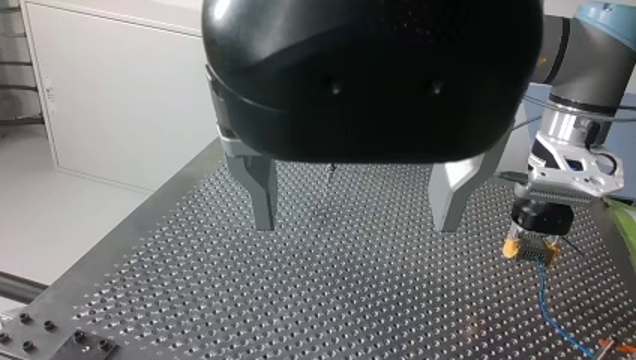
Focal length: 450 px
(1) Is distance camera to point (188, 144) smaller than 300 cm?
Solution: Yep
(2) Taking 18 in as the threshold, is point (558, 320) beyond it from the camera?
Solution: Yep
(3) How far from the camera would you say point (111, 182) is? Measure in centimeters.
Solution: Point (111, 182) sits about 197.6 cm away.
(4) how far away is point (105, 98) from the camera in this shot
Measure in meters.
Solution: Close to 1.761 m.
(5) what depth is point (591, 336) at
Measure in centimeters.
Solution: Around 61.5 cm.
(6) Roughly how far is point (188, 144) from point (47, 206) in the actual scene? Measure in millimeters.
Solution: 631 mm
